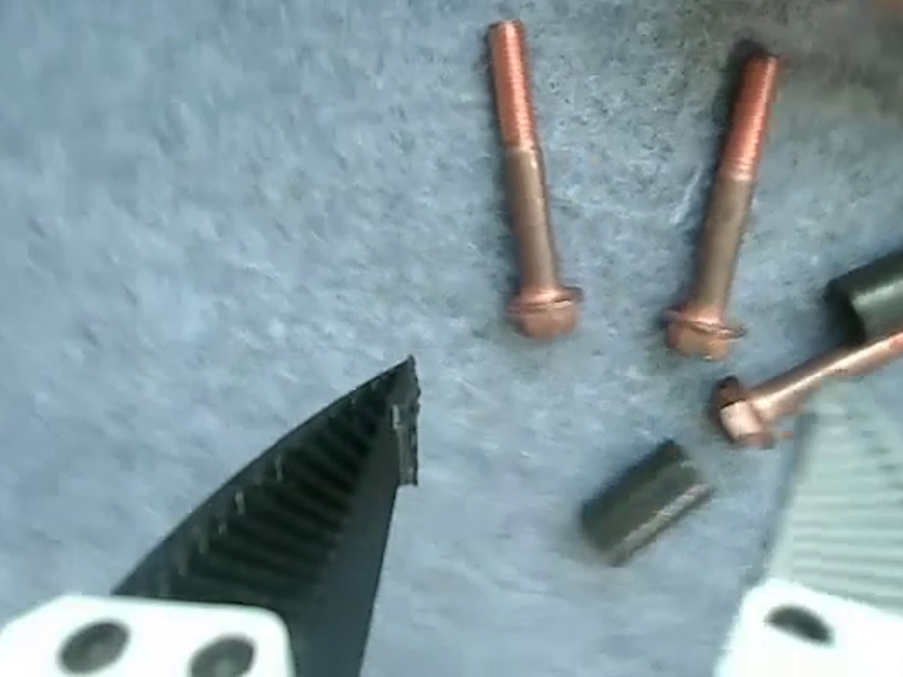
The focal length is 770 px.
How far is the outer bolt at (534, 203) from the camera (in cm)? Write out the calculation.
True size ≈ 7.5 cm
Endpoints: (520, 24), (546, 338)
Apparent size = sqrt((546 - 520)^2 + (338 - 24)^2) = 315 px
Depth = focal length * true size / apparent size = 770 * 7.5 / 315 = 18.3 cm
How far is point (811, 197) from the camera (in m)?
0.189
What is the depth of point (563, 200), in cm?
18.9
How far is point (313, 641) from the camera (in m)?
0.078
